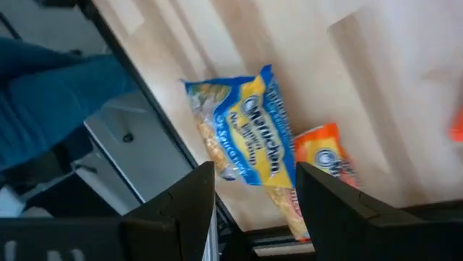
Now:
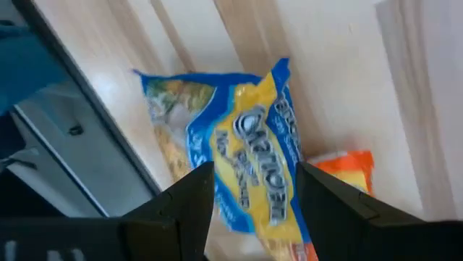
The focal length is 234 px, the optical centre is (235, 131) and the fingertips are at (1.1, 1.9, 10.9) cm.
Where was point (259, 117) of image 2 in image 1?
[254, 101]
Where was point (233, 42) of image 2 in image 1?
[241, 57]
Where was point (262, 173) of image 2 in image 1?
[261, 139]
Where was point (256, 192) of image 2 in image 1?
[259, 153]
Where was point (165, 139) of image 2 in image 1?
[200, 121]
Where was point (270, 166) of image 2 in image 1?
[266, 134]
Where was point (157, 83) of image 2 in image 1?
[194, 86]
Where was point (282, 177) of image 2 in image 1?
[275, 141]
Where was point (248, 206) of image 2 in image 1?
[255, 164]
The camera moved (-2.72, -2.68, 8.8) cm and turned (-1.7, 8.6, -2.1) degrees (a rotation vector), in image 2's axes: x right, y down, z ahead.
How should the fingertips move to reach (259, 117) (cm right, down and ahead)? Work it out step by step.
Match in image 1: (254, 101)
Lens distortion: small
Without the rotation = (254, 101) rotated by (1.7, -8.6, 2.1) degrees = (220, 94)
Parallax in x = 220 - 259 = -39 px
Pixels from centre = 220 - 235 = -15 px
Depth = (focal length * move right - pixels from centre * move ahead) / parallax = (234 * (-2.72) - (-15) * 8.8) / (-39) = (-636.48 - (-132)) / (-39) = -504.48 / (-39) = 12.9 cm
Right of the camera = (x - centre x) * depth / focal length = (259 - 235) * 12.9 / 234 = 1.3 cm
Down from the camera = (y - centre y) * depth / focal length = (117 - 131) * 12.9 / 234 = -0.8 cm
Offset = (right, down, depth) - fingertips = (1.3, -0.8, 12.9) - (1.1, 1.9, 10.9) = (0.2, -2.7, 2.0) cm
Is that point where the fingertips would close? no
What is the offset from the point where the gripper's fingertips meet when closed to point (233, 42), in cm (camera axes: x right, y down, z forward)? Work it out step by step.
Match in image 1: (241, 57)
Lens distortion: small
Without the rotation = (241, 57) rotated by (1.7, -8.6, 2.1) degrees = (209, 48)
Parallax in x = 209 - 233 = -24 px
Pixels from centre = 209 - 235 = -26 px
Depth = (focal length * move right - pixels from centre * move ahead) / parallax = (234 * (-2.72) - (-26) * 8.8) / (-24) = (-636.48 - (-228.8)) / (-24) = -407.68 / (-24) = 17.0 cm
Right of the camera = (x - centre x) * depth / focal length = (233 - 235) * 17.0 / 234 = -0.1 cm
Down from the camera = (y - centre y) * depth / focal length = (42 - 131) * 17.0 / 234 = -6.5 cm
Offset = (right, down, depth) - fingertips = (-0.1, -6.5, 17.0) - (1.1, 1.9, 10.9) = (-1.2, -8.4, 6.1) cm
Is that point where the fingertips would close? no
